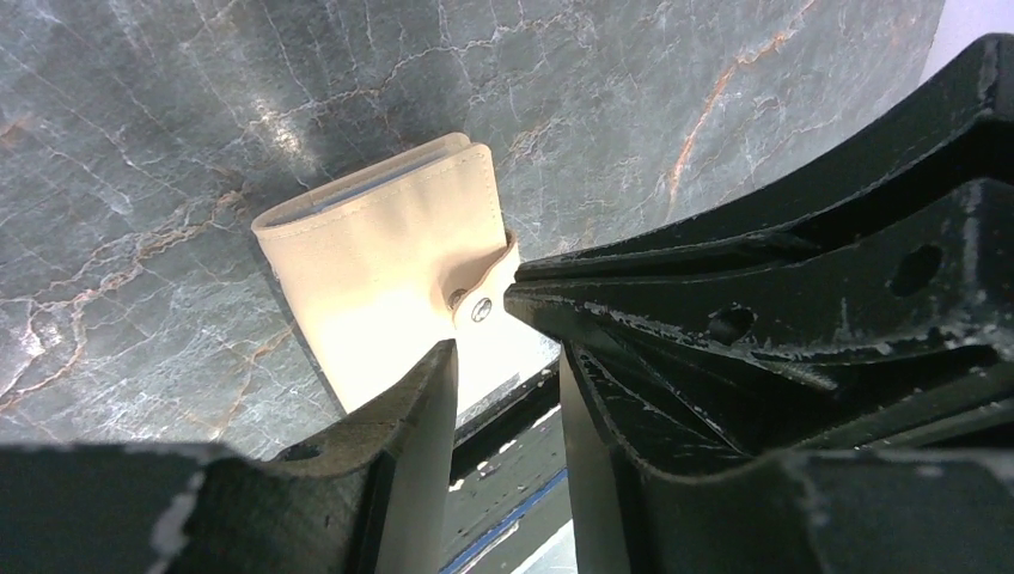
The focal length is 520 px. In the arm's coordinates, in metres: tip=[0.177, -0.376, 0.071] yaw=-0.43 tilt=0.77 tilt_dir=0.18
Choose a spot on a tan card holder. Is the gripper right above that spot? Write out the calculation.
Tan card holder: pixel (389, 245)
Where the gripper would land: (430, 296)
Error right in the image ≈ -0.013 m
Error up in the image ≈ 0.023 m
Image right, in the arm's axes = (cos(yaw), sin(yaw)) = (cos(-0.43), sin(-0.43)) = (0.909, -0.417)
Image up, in the arm's axes = (-sin(yaw), cos(yaw)) = (0.417, 0.909)
Move = error right * image right + error up * image up = -0.013 * (0.909, -0.417) + 0.023 * (0.417, 0.909) = (-0.002, 0.026) m
Goal = tip + move = (0.177, -0.376) + (-0.002, 0.026) = (0.175, -0.350) m
Distance to move = sqrt((-0.002)^2 + 0.026^2) = 0.026 m
Lined up (within 0.02 m)? 0.026 >= 0.02, so no
